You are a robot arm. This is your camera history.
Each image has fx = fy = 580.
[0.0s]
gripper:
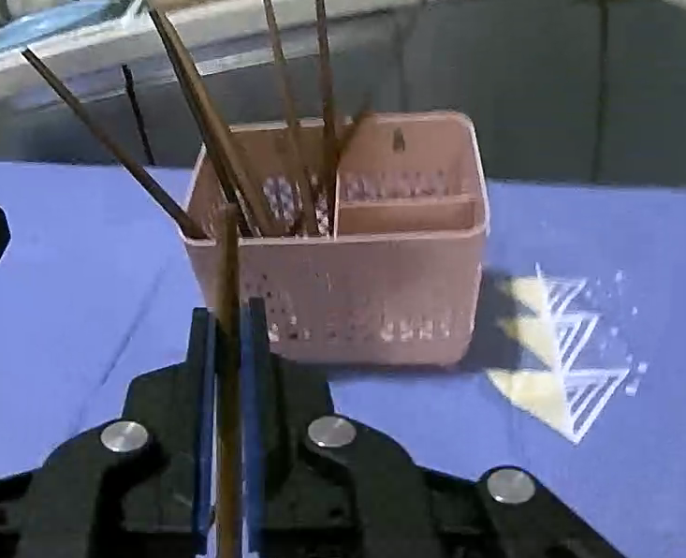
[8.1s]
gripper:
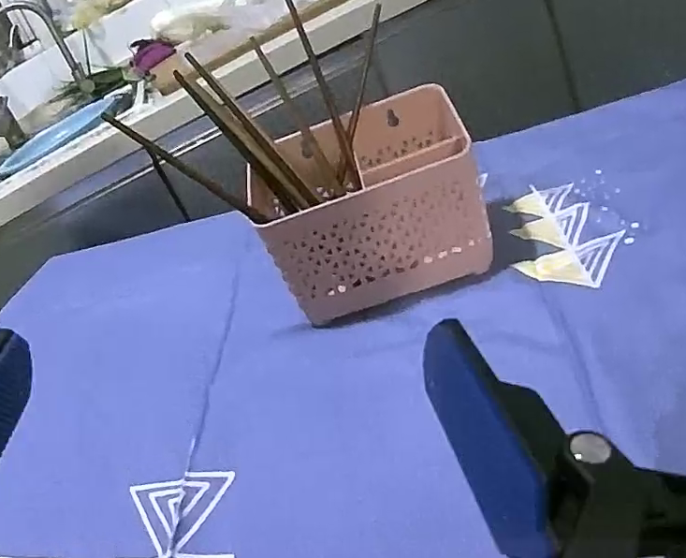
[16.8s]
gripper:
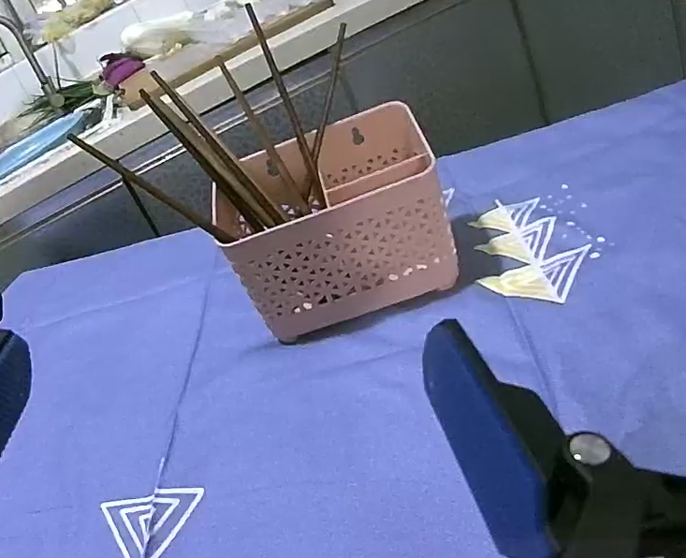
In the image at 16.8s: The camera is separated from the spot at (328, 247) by 402 mm.
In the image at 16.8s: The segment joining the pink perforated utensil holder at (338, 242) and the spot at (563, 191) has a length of 217 mm.
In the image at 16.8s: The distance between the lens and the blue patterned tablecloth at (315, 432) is 377 mm.
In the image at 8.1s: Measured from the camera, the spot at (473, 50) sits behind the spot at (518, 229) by 464 mm.
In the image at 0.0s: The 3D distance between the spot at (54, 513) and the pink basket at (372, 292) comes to 252 mm.
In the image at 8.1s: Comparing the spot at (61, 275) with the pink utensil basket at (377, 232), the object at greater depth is the spot at (61, 275).
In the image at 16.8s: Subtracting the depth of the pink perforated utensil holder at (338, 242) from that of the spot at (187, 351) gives 85 mm.
